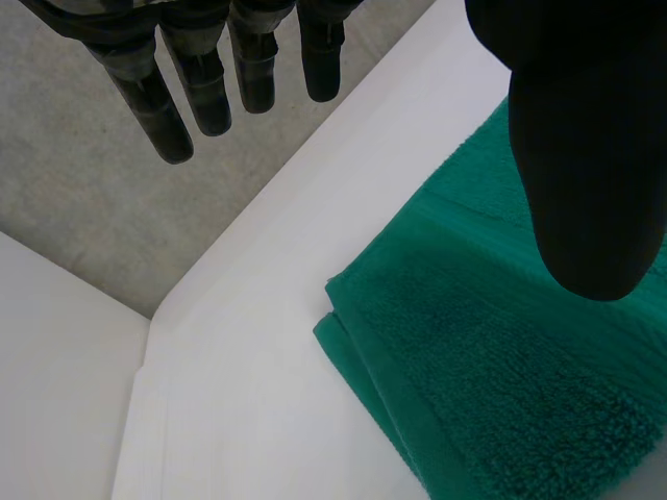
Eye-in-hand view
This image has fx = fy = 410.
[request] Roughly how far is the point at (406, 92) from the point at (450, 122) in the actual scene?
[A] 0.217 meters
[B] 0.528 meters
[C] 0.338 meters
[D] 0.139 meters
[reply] [D] 0.139 meters
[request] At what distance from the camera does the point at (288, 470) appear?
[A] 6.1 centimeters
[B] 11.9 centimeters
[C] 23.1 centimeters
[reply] [C] 23.1 centimeters
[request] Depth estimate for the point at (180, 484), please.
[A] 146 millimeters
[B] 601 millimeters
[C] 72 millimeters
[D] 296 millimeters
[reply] [D] 296 millimeters
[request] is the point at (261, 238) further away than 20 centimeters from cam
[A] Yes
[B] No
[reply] [A] Yes
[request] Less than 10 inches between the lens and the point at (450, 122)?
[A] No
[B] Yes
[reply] [A] No
